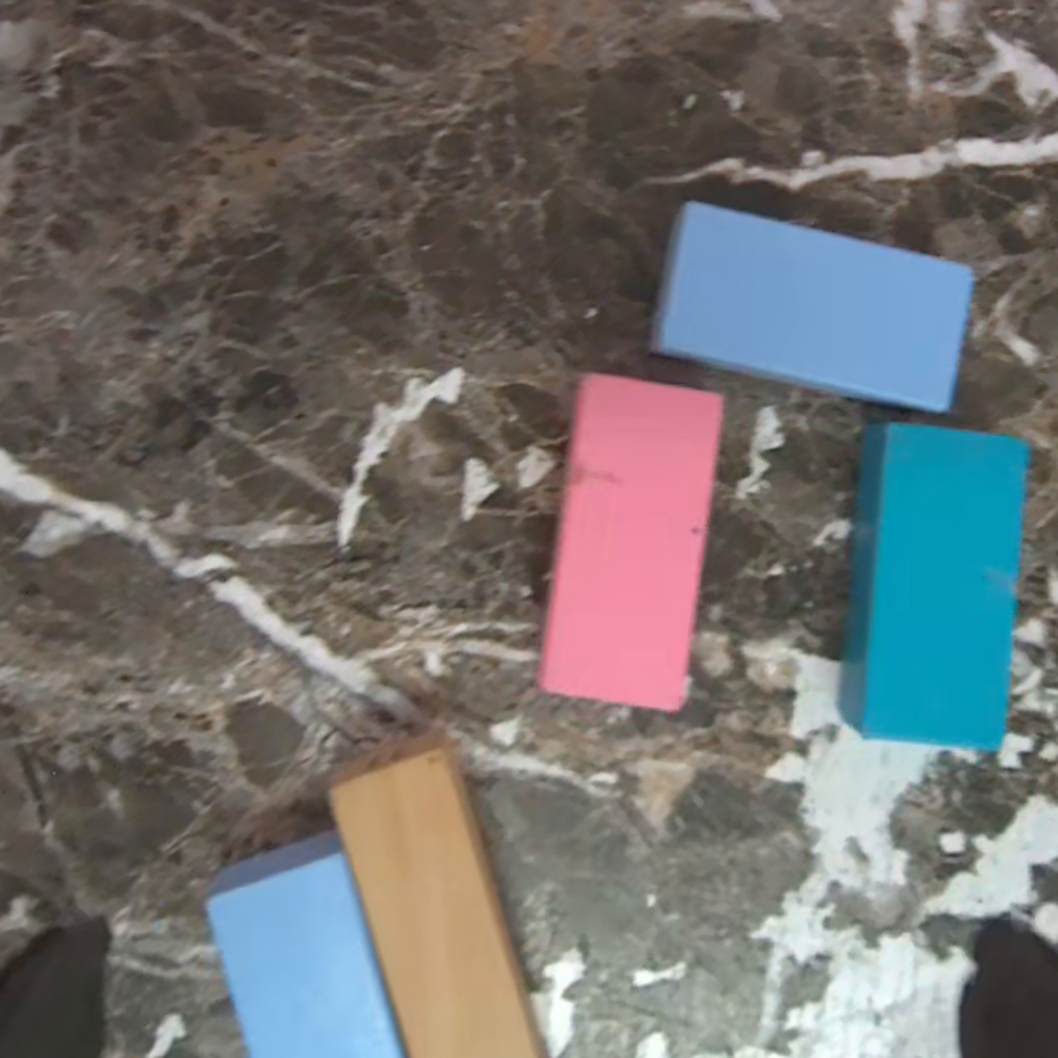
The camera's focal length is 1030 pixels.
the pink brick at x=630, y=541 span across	2.9 centimetres
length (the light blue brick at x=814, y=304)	6.3 centimetres
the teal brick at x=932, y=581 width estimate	3.3 centimetres
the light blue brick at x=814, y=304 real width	2.9 centimetres
